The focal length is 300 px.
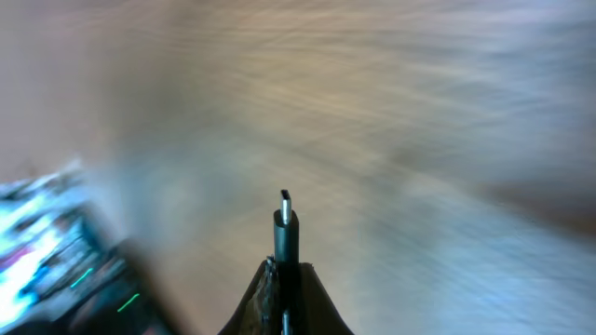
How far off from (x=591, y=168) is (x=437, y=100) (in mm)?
46

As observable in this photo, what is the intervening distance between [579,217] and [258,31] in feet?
0.509

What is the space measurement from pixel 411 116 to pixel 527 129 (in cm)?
3.6

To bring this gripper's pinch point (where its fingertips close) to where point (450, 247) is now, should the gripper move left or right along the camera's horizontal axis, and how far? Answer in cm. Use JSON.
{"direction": "right", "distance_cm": 5.9}

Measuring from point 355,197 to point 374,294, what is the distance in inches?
1.96

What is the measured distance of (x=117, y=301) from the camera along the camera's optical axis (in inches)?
15.81

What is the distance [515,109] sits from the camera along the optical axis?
9.0 centimetres

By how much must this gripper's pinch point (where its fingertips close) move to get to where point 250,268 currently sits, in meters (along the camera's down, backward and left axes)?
(0.044, -0.138, 0.034)

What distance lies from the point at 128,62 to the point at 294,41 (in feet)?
0.850

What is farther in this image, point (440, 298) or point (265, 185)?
point (265, 185)

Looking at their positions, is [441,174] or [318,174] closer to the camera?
[441,174]

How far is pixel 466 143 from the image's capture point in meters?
0.102

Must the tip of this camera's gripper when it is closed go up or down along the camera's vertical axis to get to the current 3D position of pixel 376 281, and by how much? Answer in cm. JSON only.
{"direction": "down", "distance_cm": 2.1}

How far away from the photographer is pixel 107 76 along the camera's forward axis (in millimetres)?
397

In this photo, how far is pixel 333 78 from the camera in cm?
13.5

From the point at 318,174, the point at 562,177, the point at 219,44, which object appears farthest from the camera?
the point at 219,44

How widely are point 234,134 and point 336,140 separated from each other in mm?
88

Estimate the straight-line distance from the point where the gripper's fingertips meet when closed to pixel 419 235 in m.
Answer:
0.058

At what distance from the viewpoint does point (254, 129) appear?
7.36 inches

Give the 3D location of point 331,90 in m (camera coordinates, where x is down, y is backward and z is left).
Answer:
(-0.034, -0.138, -0.016)

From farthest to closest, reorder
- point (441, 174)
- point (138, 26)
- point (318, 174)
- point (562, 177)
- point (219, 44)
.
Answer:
point (138, 26) → point (219, 44) → point (318, 174) → point (441, 174) → point (562, 177)

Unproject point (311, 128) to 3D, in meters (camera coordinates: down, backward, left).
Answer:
(-0.019, -0.152, -0.008)

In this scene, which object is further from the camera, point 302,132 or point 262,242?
point 262,242

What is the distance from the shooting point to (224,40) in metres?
0.188

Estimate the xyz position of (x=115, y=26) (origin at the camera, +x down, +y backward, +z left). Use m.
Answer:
(-0.153, -0.327, 0.196)

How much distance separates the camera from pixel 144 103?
0.316 meters

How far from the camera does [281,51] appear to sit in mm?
154
